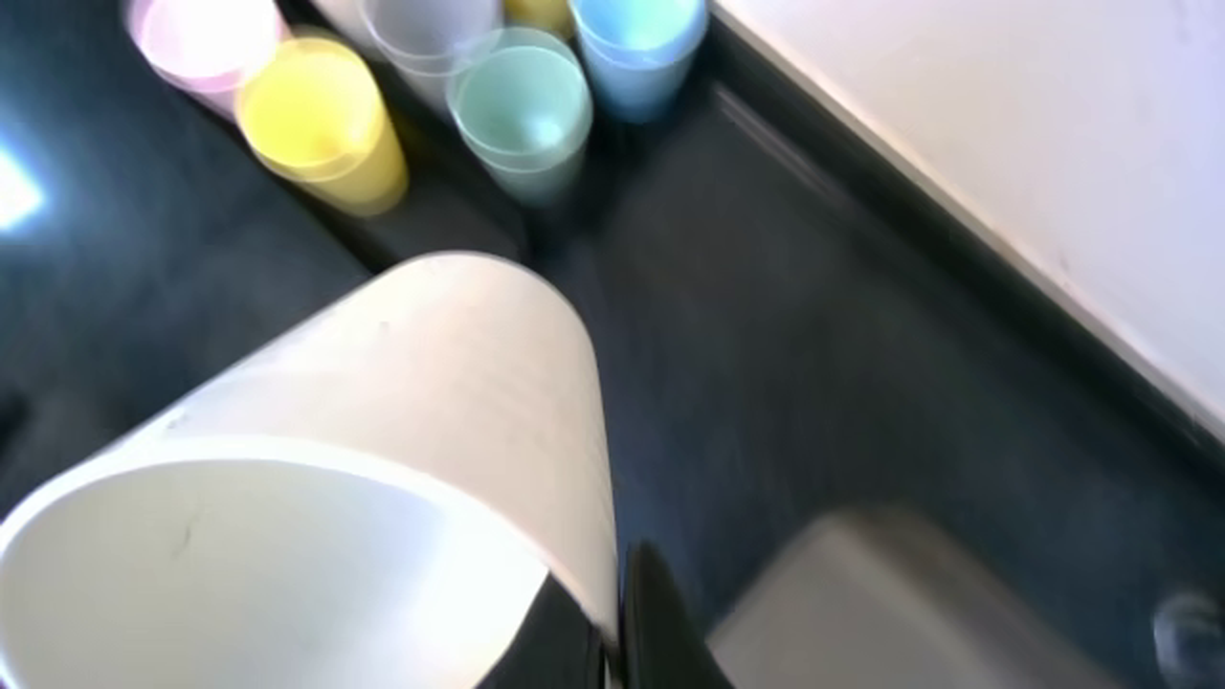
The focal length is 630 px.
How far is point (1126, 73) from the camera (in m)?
0.35
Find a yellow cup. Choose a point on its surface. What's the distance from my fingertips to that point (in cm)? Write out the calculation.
Where the fingertips would meet: pixel (612, 572), depth: about 9.7 cm
Yellow cup: pixel (316, 127), depth: about 35.6 cm
Ahead = object depth - fingertip depth = 35.6 - 9.7 = 25.9 cm
Right of the fingertips: about -16.8 cm
Down from the fingertips: about -16.2 cm
Straight-line distance = sqrt(ahead^2 + right^2 + down^2) = sqrt(25.9^2 + (-16.8)^2 + (-16.2)^2) = 34.9 cm
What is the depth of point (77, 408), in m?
0.39
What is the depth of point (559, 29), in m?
0.37
